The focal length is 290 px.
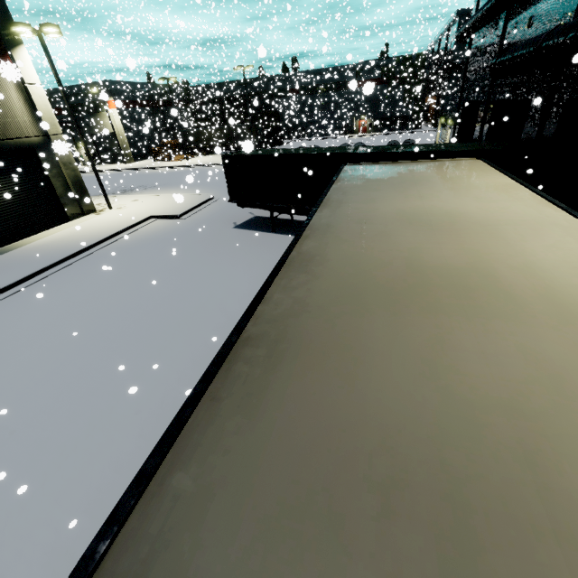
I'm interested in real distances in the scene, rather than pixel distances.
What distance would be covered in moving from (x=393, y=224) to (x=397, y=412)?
7.59 feet

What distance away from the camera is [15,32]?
50.4 ft

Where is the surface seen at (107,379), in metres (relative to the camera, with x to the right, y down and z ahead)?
(-4.38, 2.20, 7.00)

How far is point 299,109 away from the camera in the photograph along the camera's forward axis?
56.1 metres

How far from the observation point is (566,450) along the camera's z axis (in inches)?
40.9

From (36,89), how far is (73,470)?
21237 millimetres

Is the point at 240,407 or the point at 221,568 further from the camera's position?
the point at 240,407

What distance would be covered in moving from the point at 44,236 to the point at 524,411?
21.8 meters

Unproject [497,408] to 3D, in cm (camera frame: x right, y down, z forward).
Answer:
(86, 50, 120)

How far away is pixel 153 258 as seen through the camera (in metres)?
13.1

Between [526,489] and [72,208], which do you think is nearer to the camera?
[526,489]

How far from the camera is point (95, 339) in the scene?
8414 millimetres

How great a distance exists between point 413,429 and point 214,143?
5181 cm

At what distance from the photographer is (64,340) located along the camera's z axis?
8.49m

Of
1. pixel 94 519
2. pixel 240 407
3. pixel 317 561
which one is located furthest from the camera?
pixel 94 519

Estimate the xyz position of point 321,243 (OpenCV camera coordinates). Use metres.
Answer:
(0.31, -0.44, 2.82)

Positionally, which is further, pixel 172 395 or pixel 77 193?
pixel 77 193

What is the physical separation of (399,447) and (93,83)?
5837cm

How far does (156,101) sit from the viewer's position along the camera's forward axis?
5075 centimetres

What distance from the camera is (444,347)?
152cm

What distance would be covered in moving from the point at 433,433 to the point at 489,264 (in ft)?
5.34

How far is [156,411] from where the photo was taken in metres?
6.10

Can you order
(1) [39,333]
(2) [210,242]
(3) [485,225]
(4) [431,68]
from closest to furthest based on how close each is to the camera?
(3) [485,225], (1) [39,333], (2) [210,242], (4) [431,68]
